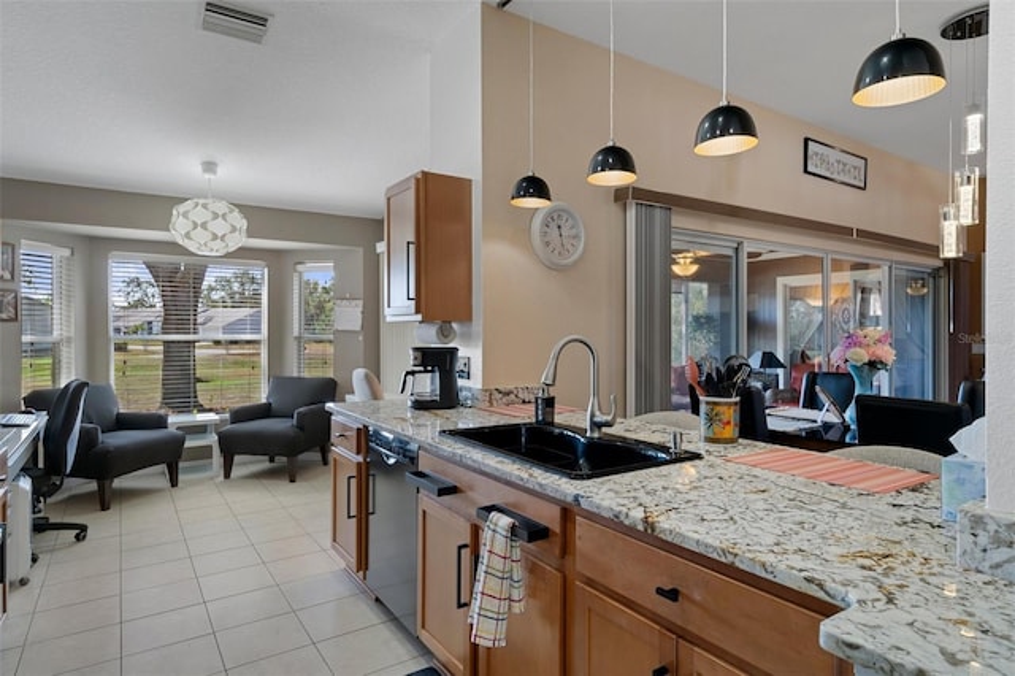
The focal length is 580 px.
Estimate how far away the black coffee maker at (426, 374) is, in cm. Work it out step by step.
Endpoints: (429, 345), (428, 410)
Physical span ≈ 32.1 cm
Span in the image = √((429 - 428)² + (410 - 345)²) = 65 px
Depth = focal length × physical span / span in the image = 580 × 32.1 / 65 = 286.4 cm
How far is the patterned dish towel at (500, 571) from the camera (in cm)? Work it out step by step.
Endpoints: (510, 516), (491, 648)
Physical span ≈ 35.5 cm
Span in the image = √((510 - 491)² + (648 - 516)²) = 133 px
Depth = focal length × physical span / span in the image = 580 × 35.5 / 133 = 154.8 cm
